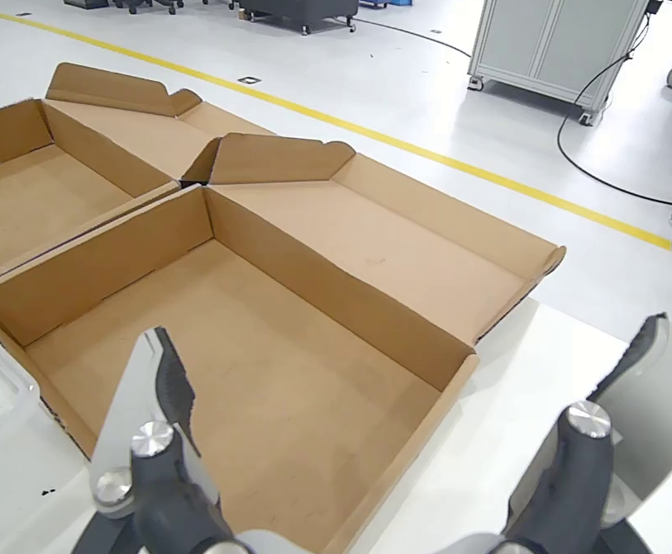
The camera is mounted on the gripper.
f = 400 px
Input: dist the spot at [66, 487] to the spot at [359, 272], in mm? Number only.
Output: 264
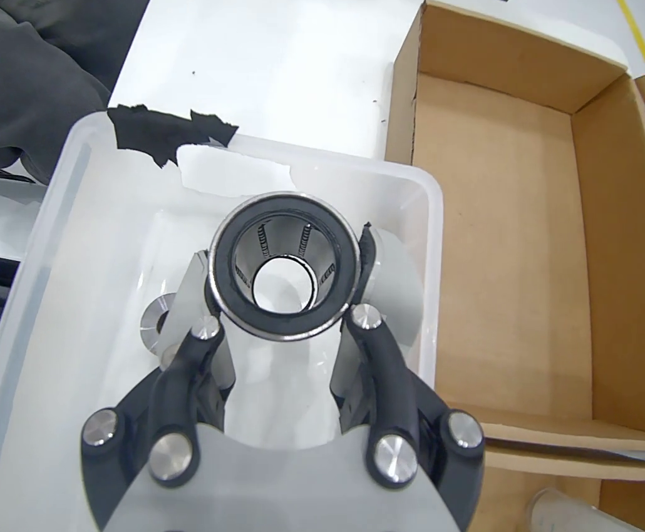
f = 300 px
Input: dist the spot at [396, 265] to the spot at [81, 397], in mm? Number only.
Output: 230
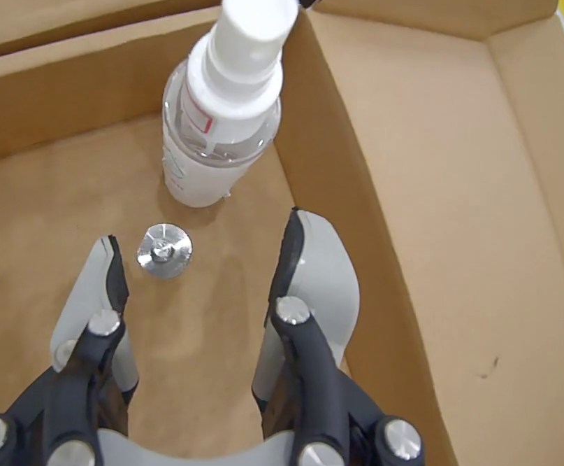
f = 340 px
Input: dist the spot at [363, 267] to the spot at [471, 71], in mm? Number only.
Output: 175
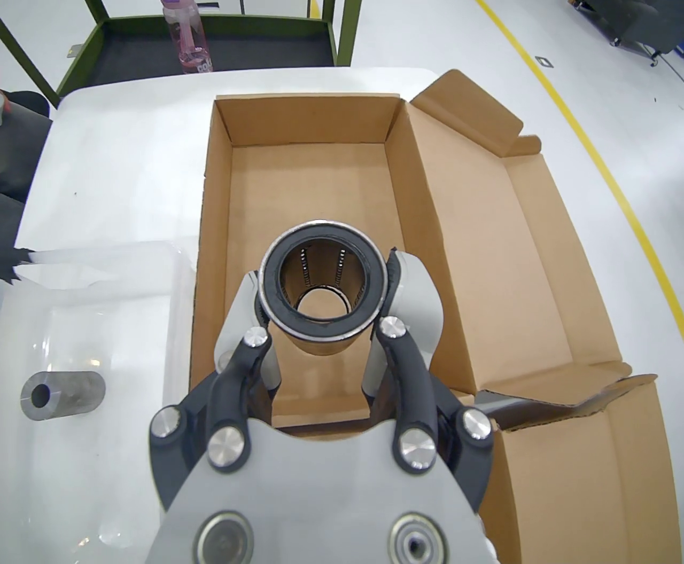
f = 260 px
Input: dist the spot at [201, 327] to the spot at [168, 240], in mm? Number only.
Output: 143
